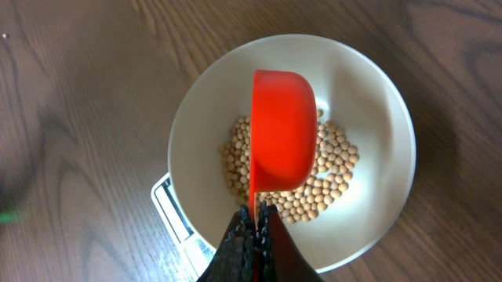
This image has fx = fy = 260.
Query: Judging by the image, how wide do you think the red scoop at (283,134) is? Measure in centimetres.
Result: 2.8 centimetres.
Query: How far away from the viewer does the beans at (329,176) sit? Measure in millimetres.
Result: 215 millimetres.
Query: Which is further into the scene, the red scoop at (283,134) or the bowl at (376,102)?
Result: The bowl.
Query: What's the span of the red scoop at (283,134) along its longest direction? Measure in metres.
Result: 0.055 metres.
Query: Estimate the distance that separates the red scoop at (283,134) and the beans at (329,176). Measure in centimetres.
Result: 13.1 centimetres.
